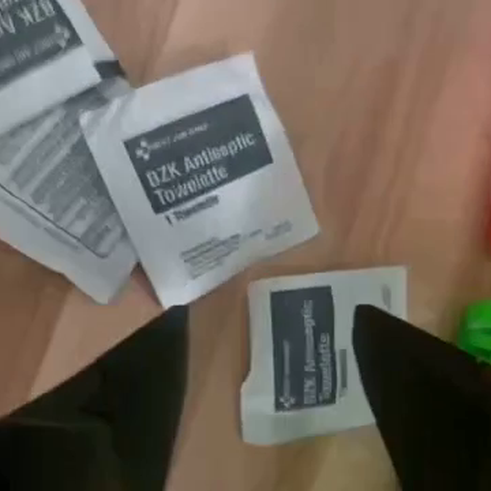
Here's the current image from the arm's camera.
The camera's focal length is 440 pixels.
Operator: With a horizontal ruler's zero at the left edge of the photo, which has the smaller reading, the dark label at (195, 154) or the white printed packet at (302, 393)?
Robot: The dark label.
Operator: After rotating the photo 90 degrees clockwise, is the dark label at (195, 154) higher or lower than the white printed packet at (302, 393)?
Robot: Higher.
